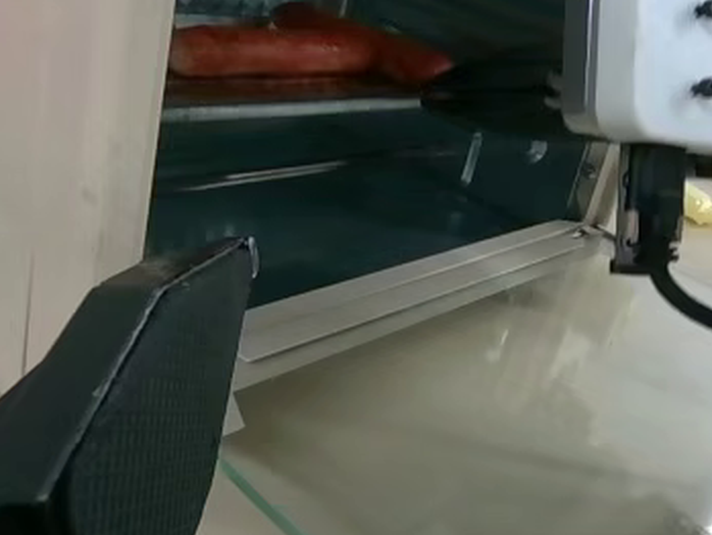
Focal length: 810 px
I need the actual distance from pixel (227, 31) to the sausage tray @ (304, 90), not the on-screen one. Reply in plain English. Measured point to point, pixel (227, 31) and the sausage tray @ (304, 90) are 36 mm apart.
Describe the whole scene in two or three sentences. Reddish sausages lie on a tray inside an open, dark-lined compartment that looks like a small oven. A black gripper finger reaches in from the lower left, and a white device with a black cable is at the upper right. A shiny pale surface fills the lower right of the view.
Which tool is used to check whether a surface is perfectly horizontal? A spirit level
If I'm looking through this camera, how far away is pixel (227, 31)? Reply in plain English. Judging by eye, pixel (227, 31) is 311 mm from the camera.
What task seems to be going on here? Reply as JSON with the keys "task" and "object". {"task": "handling food in an open oven-like appliance", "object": "sausages"}
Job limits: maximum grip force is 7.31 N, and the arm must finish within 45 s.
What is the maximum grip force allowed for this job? 7.31 N
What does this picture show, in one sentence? It shows a close view into an open oven-like appliance holding reddish sausages on a tray, with black gripper parts nearby.
